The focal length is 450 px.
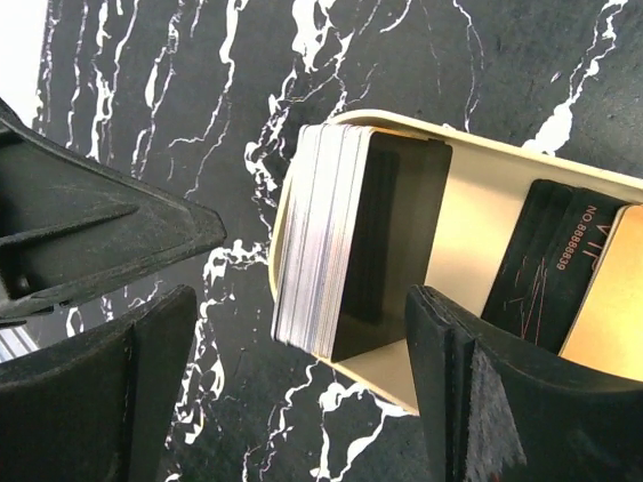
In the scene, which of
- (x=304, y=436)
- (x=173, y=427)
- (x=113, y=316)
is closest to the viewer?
(x=304, y=436)

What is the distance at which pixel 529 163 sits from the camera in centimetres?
16.6

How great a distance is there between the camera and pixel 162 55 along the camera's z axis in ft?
0.934

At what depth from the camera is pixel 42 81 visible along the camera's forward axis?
374 millimetres

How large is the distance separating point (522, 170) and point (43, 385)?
0.164 meters

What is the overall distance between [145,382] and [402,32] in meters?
0.172

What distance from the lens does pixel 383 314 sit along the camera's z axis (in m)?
0.180

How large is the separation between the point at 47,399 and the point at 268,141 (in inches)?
7.68

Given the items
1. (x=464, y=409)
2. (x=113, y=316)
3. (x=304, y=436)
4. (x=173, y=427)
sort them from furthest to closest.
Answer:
(x=113, y=316), (x=173, y=427), (x=304, y=436), (x=464, y=409)

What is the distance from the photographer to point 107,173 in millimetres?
168

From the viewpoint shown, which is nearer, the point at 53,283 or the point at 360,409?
the point at 53,283

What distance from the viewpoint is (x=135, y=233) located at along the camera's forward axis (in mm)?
170

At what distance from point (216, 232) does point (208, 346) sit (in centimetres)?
13.5

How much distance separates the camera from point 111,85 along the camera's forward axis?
1.049 feet

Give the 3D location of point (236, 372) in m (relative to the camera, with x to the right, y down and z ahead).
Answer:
(-0.052, 0.082, 0.279)

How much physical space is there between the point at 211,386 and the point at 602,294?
23.4 cm

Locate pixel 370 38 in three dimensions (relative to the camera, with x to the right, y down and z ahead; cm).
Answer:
(2.2, -9.3, 20.4)

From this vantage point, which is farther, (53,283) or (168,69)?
(168,69)

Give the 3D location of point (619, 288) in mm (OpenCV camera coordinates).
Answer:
(98, 16, 146)

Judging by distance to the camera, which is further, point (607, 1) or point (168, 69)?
point (168, 69)

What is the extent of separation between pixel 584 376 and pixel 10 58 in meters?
0.461

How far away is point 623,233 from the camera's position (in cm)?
14.4

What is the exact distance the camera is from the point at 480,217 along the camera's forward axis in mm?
181
